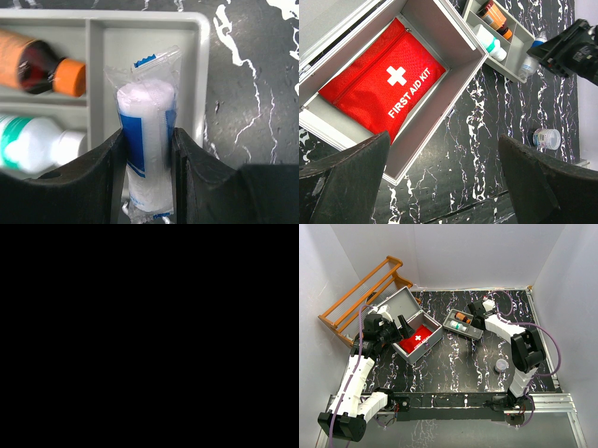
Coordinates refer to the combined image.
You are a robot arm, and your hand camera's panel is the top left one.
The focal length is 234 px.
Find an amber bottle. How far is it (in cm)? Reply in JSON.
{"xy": [7, 62], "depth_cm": 16.5}
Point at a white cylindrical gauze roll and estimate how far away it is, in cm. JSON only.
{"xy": [148, 109], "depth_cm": 11.5}
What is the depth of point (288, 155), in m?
0.208
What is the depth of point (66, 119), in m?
0.215
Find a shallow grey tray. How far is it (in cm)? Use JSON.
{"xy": [149, 16], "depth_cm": 16.4}
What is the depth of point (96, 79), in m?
0.188
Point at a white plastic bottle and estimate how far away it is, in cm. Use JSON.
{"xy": [25, 142], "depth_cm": 17.6}
